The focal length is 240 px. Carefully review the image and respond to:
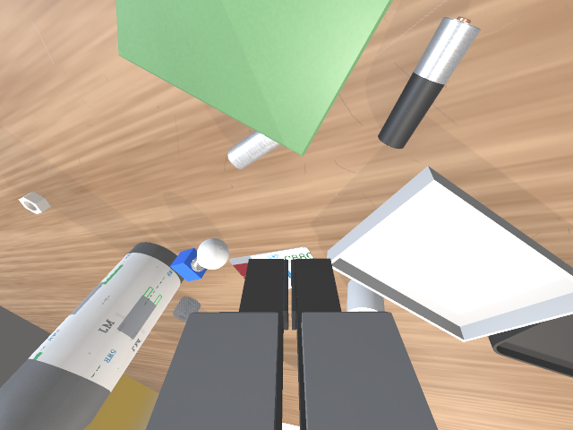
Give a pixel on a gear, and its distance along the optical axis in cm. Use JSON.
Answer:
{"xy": [185, 308], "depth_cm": 30.3}

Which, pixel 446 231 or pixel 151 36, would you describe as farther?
pixel 446 231

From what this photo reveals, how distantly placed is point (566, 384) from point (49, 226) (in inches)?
23.02

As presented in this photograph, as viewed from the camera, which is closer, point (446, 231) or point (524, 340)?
point (446, 231)

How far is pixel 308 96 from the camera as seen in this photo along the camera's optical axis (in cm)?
6.3

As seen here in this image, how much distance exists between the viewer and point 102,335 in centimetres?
18.6

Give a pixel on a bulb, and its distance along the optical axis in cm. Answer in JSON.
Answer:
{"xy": [210, 254], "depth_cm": 20.0}

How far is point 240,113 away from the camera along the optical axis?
0.229 ft

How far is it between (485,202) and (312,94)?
138mm

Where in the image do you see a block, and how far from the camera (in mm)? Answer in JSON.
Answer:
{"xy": [185, 265], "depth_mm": 227}

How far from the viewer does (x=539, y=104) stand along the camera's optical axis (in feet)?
0.35

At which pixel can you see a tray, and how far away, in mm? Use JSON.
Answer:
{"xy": [454, 262], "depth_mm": 171}

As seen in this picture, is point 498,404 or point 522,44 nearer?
point 522,44

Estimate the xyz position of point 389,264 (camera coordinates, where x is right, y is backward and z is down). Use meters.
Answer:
(0.081, -0.187, 0.039)

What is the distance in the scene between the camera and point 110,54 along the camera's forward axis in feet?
0.44

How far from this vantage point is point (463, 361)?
261 millimetres

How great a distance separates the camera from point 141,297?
8.46 inches

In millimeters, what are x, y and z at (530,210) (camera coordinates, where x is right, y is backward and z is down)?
(140, -138, -3)

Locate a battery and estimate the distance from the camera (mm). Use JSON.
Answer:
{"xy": [251, 150], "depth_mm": 137}

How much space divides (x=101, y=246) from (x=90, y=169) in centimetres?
12.2

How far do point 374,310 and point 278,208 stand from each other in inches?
4.29

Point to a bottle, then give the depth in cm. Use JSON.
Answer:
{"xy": [91, 346], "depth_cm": 17.9}

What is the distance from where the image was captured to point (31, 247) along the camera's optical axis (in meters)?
0.33
